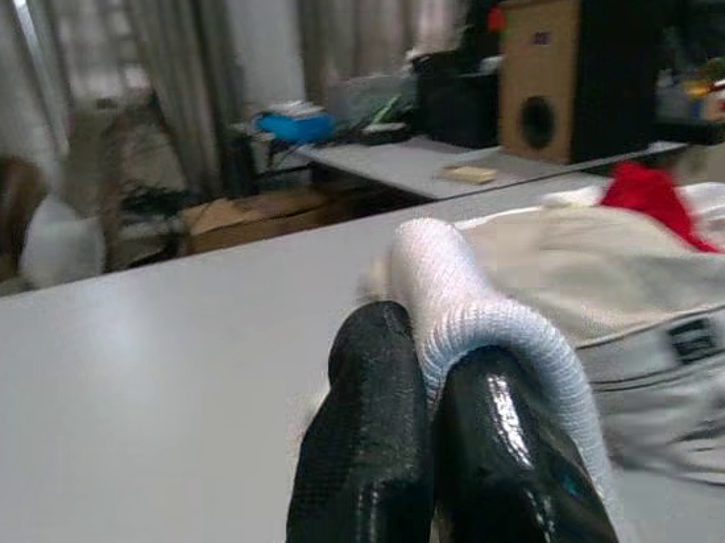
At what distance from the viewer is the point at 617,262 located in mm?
358

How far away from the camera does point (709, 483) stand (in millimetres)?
320

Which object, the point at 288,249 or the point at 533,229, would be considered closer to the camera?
the point at 533,229

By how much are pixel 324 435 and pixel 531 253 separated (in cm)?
35.8

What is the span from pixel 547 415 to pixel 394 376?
2.0 cm

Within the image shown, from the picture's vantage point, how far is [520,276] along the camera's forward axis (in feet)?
1.213

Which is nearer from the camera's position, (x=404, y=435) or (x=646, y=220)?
(x=404, y=435)

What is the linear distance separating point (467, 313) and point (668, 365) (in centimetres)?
29.4

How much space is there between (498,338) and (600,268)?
12.59 inches

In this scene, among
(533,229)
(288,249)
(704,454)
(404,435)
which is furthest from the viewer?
(288,249)

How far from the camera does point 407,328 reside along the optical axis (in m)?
0.082

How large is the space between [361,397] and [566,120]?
1.111 meters

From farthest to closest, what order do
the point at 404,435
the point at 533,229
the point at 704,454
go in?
the point at 533,229, the point at 704,454, the point at 404,435

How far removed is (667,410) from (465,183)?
76.9 cm

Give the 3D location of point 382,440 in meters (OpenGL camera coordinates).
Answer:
(0.002, -0.019, -0.060)

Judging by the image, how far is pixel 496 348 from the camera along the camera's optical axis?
7.1cm

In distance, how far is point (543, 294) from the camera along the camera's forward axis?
0.353 meters

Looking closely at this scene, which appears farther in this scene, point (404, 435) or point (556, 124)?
point (556, 124)

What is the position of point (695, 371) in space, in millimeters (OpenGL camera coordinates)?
(197, -59, -307)

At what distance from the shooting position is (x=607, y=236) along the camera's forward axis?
0.408 metres

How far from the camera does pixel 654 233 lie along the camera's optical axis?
0.415 m

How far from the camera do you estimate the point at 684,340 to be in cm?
31.2

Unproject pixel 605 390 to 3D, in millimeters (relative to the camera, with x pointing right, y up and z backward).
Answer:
(148, -73, -318)
